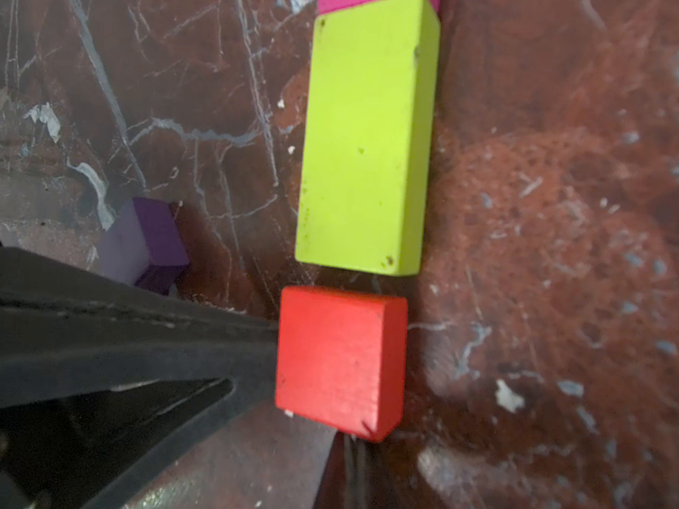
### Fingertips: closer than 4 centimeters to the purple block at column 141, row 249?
no

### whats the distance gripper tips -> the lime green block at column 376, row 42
roughly 9.4 centimeters

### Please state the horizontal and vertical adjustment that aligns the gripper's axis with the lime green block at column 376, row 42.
0.5 centimeters to the right, 8.8 centimeters up

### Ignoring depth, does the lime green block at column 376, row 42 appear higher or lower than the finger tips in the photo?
higher

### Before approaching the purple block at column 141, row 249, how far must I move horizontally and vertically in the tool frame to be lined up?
7.6 centimeters to the left, 2.7 centimeters up

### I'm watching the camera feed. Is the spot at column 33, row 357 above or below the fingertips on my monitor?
above

